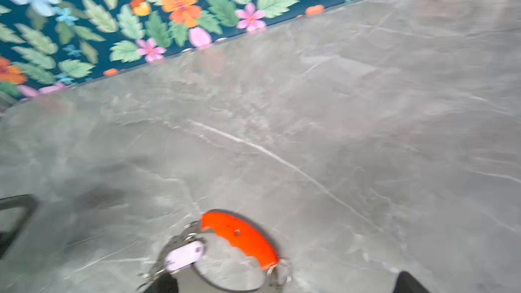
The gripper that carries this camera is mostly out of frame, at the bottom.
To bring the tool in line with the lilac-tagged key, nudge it left.
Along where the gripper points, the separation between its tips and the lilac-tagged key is 160 millimeters.
